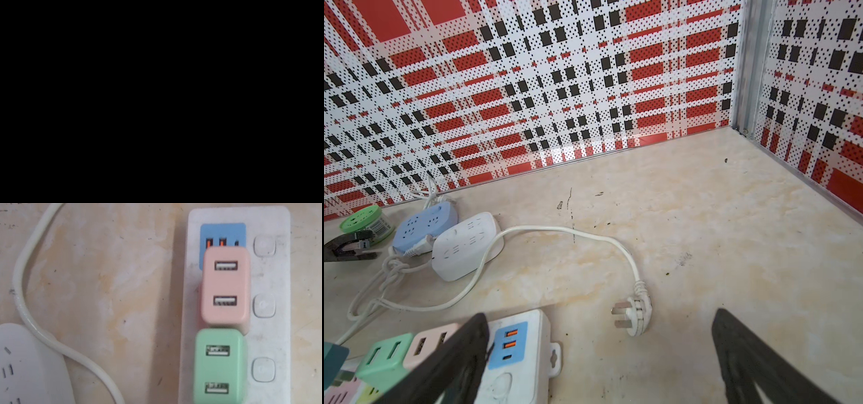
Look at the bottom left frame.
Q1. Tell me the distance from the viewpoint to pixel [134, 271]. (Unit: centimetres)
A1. 24.2 cm

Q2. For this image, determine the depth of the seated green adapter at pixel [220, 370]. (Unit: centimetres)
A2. 12.1 cm

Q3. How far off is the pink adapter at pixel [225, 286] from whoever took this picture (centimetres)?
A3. 13.0 cm

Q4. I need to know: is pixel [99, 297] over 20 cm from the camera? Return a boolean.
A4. true

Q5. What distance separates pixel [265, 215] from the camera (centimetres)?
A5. 17.9 cm

